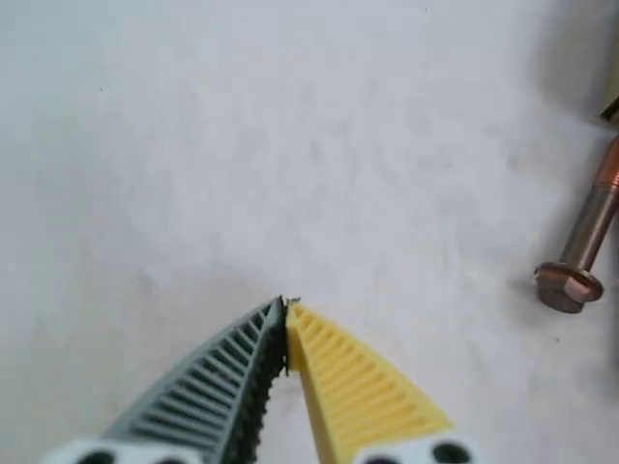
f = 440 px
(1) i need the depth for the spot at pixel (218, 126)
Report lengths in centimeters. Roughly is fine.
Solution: 18 centimeters.
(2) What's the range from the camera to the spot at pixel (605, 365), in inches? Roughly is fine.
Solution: 6 inches.
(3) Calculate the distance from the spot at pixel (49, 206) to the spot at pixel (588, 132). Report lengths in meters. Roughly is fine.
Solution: 0.21 meters.
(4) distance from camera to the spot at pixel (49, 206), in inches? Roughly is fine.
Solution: 7 inches.
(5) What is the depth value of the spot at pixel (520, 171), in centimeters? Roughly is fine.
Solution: 17 centimeters.
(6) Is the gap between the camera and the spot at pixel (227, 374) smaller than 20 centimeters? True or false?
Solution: True.
